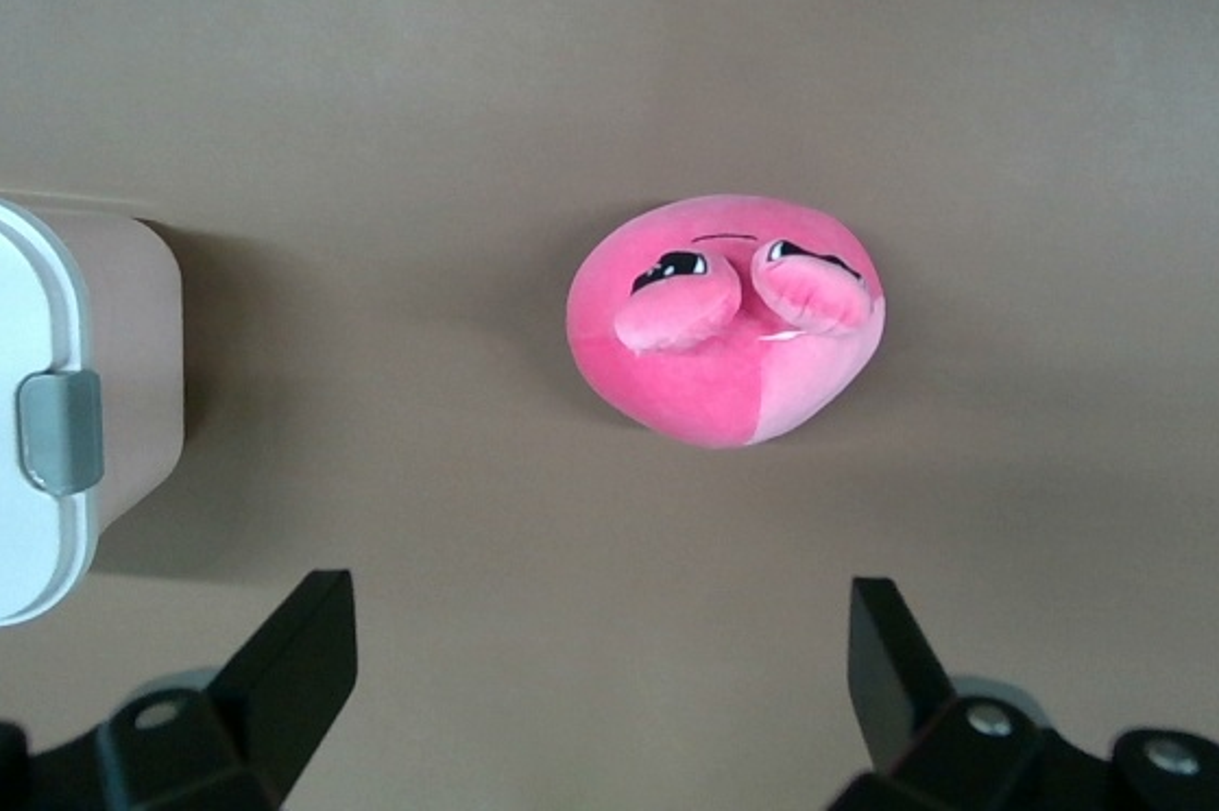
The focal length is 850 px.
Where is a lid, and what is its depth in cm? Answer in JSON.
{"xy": [33, 430], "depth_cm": 41.2}
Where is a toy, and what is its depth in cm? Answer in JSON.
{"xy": [727, 310], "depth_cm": 38.2}
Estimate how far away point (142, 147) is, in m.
0.561
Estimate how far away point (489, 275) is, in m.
0.572
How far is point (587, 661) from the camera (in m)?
0.617
